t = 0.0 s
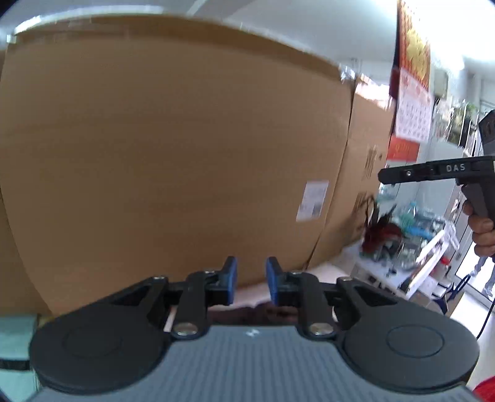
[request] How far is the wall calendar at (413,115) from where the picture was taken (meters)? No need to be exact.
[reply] Around 0.71 meters.
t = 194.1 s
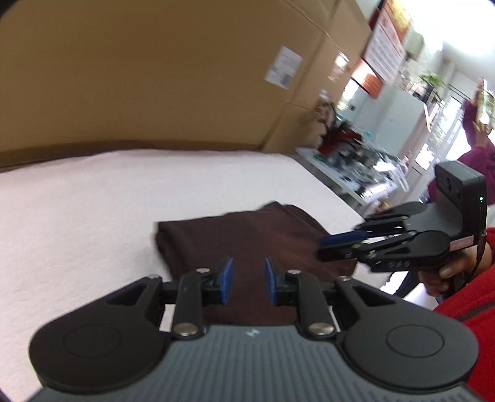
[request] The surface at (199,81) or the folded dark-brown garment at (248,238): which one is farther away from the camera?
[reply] The surface at (199,81) is the farther one.
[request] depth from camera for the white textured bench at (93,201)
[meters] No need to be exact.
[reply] Roughly 0.25 meters from the viewpoint.
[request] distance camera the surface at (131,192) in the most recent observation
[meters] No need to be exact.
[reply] Roughly 0.29 meters.
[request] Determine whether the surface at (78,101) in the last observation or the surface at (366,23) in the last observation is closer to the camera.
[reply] It's the surface at (78,101) in the last observation.
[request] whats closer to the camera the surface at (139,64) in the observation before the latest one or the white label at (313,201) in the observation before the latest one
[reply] The surface at (139,64) in the observation before the latest one, I think.
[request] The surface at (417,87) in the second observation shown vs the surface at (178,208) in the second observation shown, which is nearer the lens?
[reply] The surface at (178,208) in the second observation shown is closest.
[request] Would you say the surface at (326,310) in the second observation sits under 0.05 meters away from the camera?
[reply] No
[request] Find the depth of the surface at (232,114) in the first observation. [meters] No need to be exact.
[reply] Approximately 0.35 meters.
